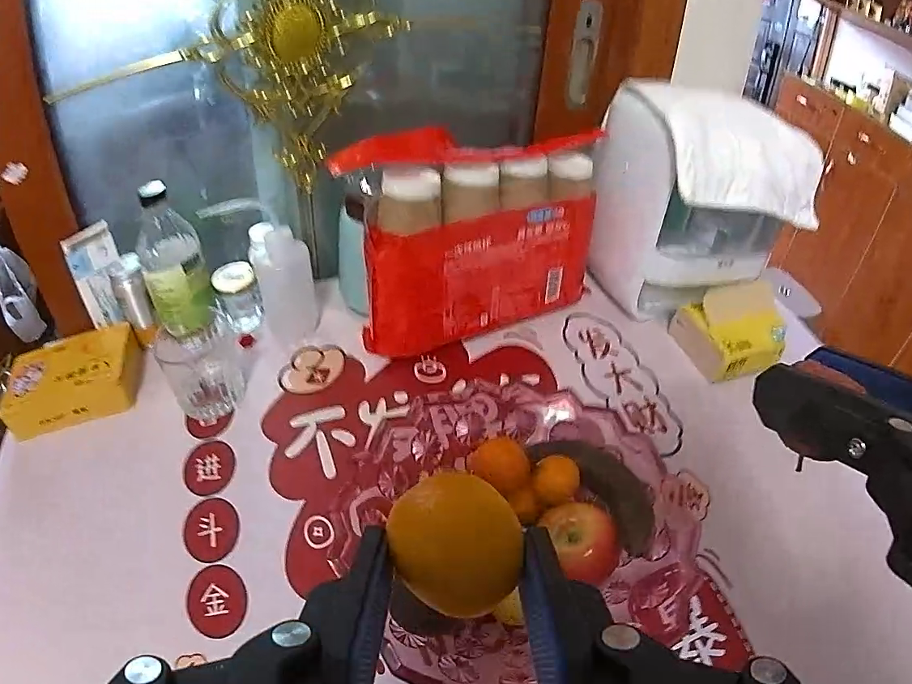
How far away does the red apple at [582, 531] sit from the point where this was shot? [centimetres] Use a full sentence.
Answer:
Seen from the camera, the red apple at [582, 531] lies at a depth of 35.0 cm.
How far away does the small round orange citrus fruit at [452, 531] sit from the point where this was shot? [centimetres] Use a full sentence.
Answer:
Seen from the camera, the small round orange citrus fruit at [452, 531] lies at a depth of 10.4 cm.
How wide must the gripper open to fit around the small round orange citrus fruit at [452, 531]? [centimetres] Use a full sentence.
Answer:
Width-wise, the small round orange citrus fruit at [452, 531] comes in at 2.9 cm.
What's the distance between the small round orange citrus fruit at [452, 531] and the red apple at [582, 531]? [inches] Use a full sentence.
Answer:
Between the small round orange citrus fruit at [452, 531] and the red apple at [582, 531], the distance is 10.7 in.
